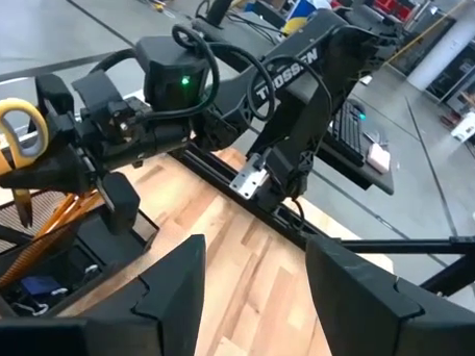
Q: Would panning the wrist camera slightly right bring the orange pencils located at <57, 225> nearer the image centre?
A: No.
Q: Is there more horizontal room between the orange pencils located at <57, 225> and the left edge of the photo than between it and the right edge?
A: No.
